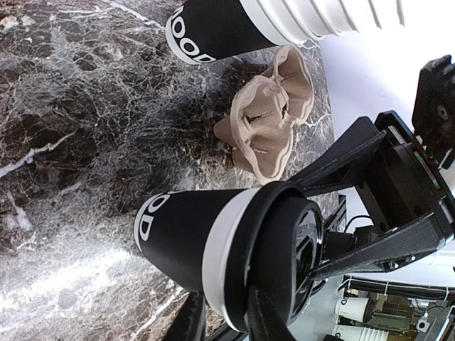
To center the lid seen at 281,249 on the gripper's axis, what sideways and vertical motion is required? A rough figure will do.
right: 1 inch, then up: 1 inch

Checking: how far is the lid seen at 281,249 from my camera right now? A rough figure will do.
4 inches

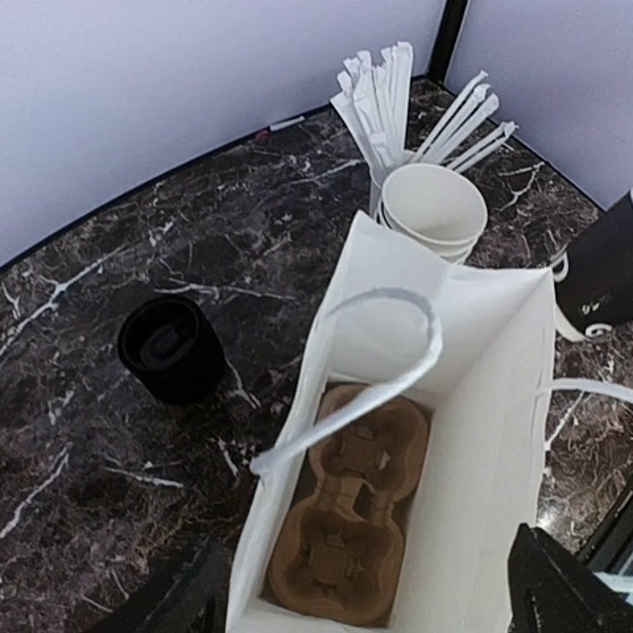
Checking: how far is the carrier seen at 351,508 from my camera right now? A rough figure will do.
14 inches

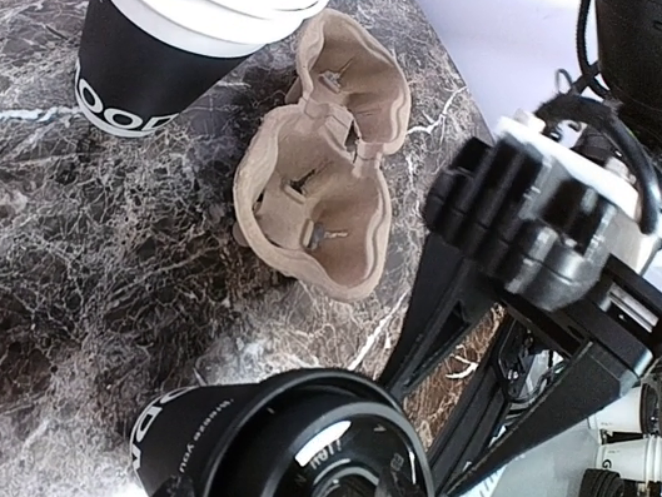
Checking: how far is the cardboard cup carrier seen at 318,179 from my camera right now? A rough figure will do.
11 inches

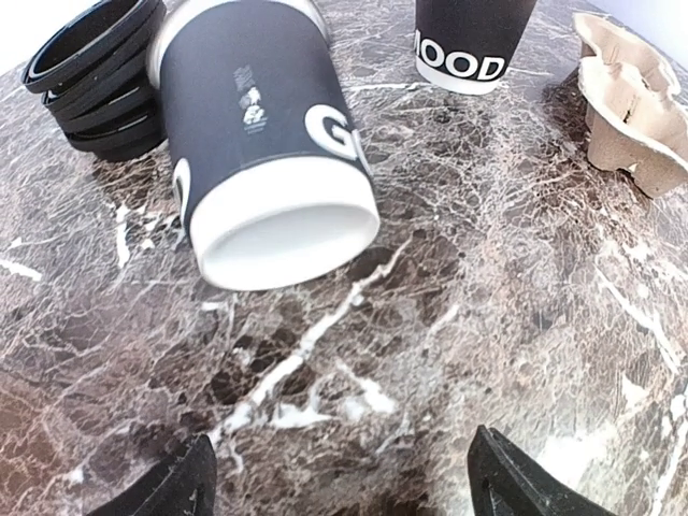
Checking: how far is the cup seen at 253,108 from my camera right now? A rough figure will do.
4 inches

